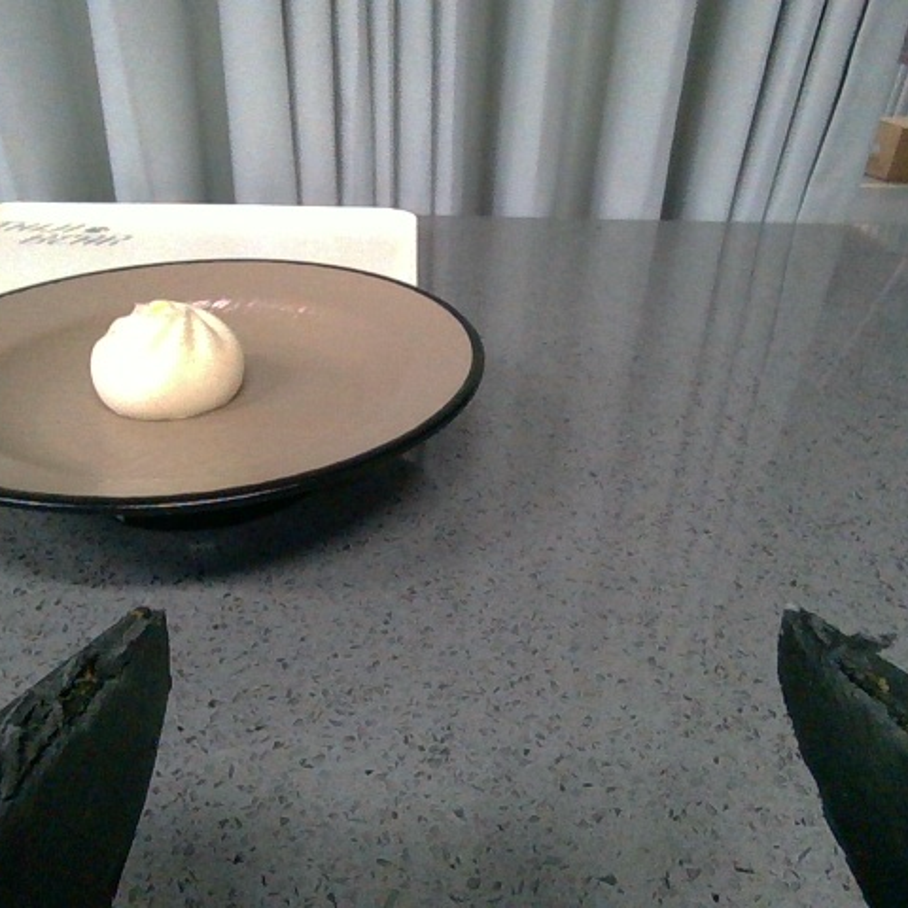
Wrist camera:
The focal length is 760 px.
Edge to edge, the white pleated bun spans 5.7 centimeters.
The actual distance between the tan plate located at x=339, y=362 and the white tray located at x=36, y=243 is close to 38.7 centimeters.
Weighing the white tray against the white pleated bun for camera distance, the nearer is the white pleated bun.
